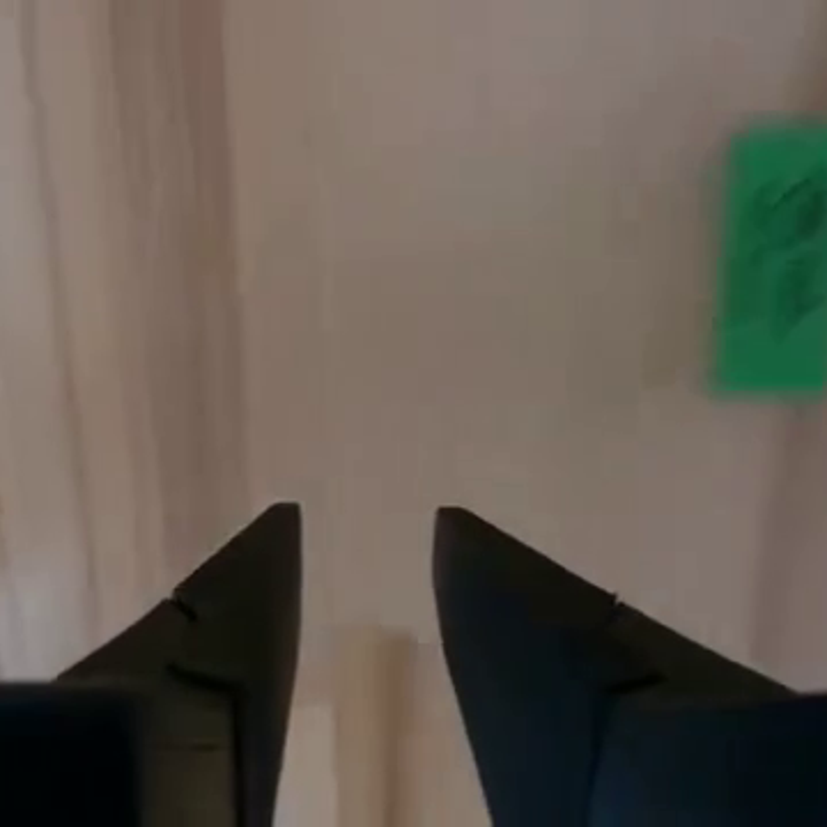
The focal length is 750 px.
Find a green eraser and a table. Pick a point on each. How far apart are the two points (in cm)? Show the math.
Green eraser: pixel (786, 253), depth ≈ 13.5 cm
Table: pixel (495, 274), depth ≈ 15.5 cm
Gap across the image ≈ 4.9 cm
Depth gap = 15.5 − 13.5 = 2.0 cm
Distance = √(gap across the image² + depth gap²) = √(4.9² + 2.0²) = 5.3 cm
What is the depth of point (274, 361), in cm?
17.7
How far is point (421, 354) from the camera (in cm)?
16.5
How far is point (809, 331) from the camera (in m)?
0.14
